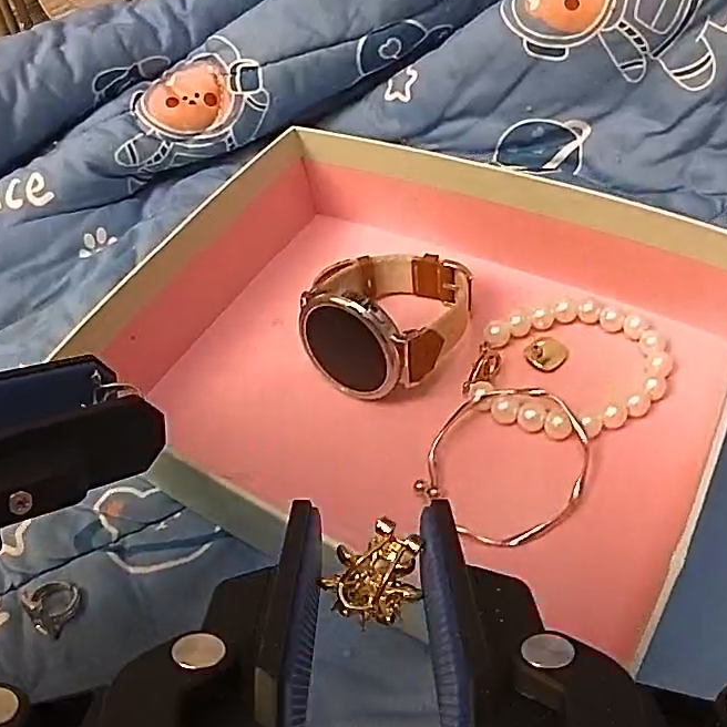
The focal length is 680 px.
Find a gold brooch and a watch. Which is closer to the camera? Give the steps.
Gold brooch: at (370, 586), depth ≈ 12.3 cm
Watch: at (352, 336), depth ≈ 22.5 cm
Depths: 12.3 < 22.5
Closer: gold brooch
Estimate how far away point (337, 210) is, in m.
0.307
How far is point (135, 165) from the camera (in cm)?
32.5
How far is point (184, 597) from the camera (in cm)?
20.0
